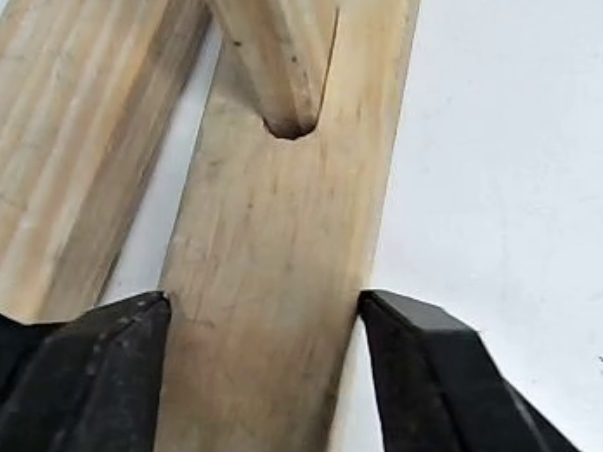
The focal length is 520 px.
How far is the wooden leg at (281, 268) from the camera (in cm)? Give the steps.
True size ≈ 3.8 cm
Endpoints: (170, 247), (360, 284)
Apparent size = √((360 - 170)² + (284 - 247)²) = 194 px
Depth = focal length · true size / apparent size = 520 · 3.8 / 194 = 10.2 cm
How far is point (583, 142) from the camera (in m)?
0.117
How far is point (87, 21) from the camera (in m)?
0.110
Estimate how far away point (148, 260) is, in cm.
12.1
